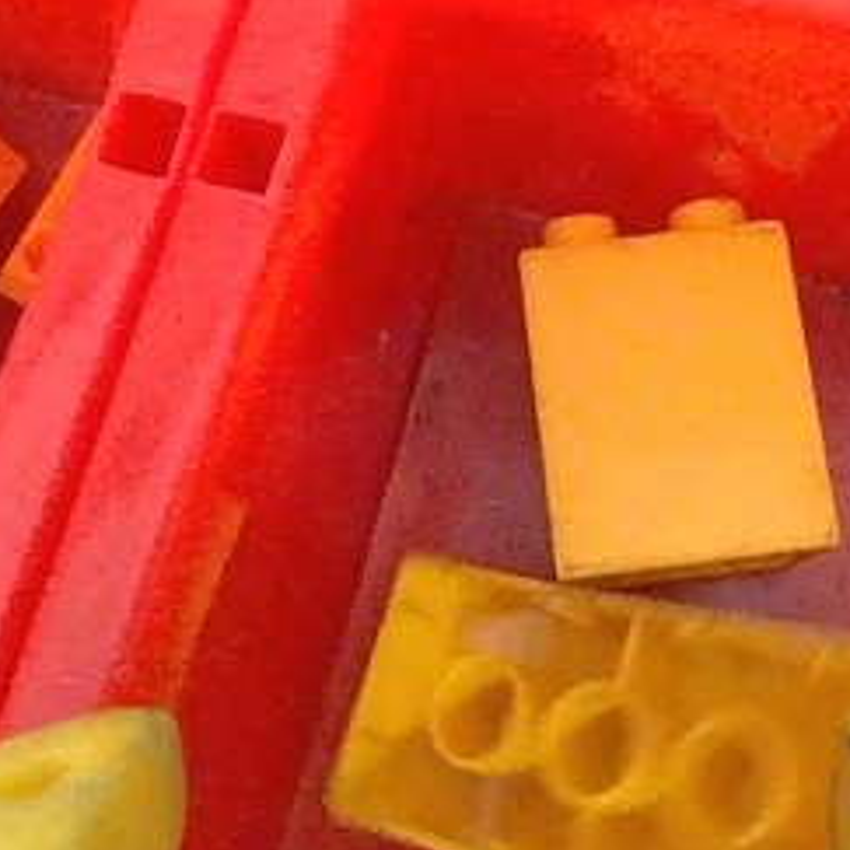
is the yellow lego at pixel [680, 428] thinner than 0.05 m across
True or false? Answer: True
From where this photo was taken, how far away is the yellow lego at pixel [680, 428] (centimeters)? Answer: 15.5 cm
